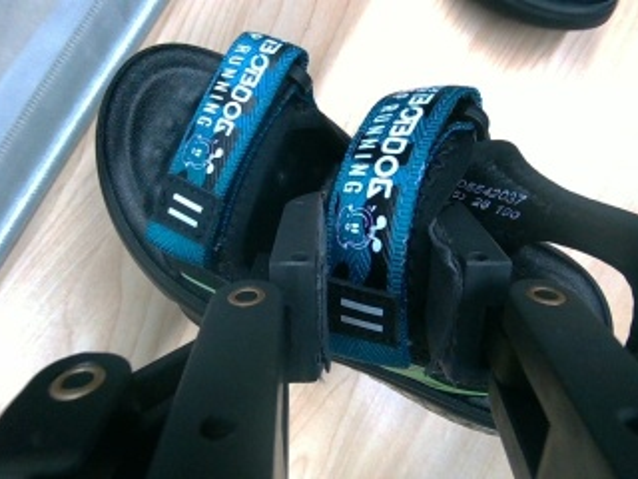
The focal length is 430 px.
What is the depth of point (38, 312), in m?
0.197
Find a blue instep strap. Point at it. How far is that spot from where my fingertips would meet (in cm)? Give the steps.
Where the fingertips would meet: pixel (360, 220), depth ≈ 10.8 cm
Blue instep strap: pixel (240, 104), depth ≈ 12.1 cm
Ahead = object depth - fingertip depth = 12.1 - 10.8 = 1.3 cm
Right of the fingertips ≈ -3.3 cm
Down from the fingertips ≈ -3.3 cm
Total distance = √(ahead² + right² + down²) = √(1.3² + (-3.3)² + (-3.3)²) = 4.8 cm
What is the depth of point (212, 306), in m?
0.075
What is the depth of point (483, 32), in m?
0.225
